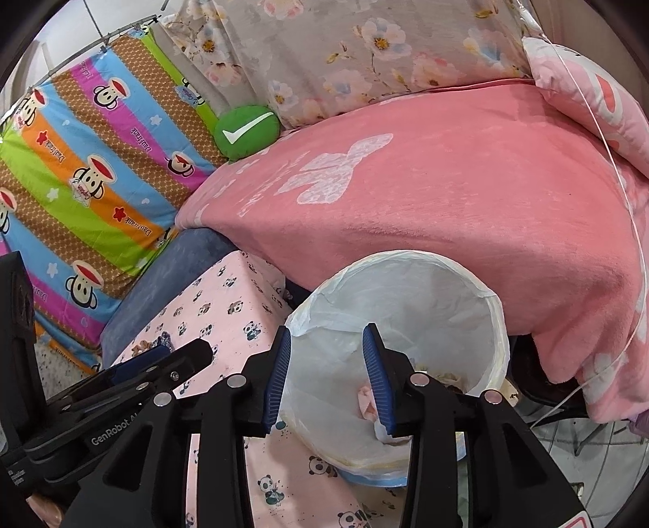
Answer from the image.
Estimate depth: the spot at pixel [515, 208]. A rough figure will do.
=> about 23 centimeters
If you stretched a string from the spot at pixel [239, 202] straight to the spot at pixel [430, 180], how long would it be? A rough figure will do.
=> about 51 centimeters
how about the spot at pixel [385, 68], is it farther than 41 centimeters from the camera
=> yes
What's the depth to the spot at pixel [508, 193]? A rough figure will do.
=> about 24 centimeters
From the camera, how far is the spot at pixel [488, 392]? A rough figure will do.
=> about 7 centimeters
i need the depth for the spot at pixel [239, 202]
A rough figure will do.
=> about 64 centimeters
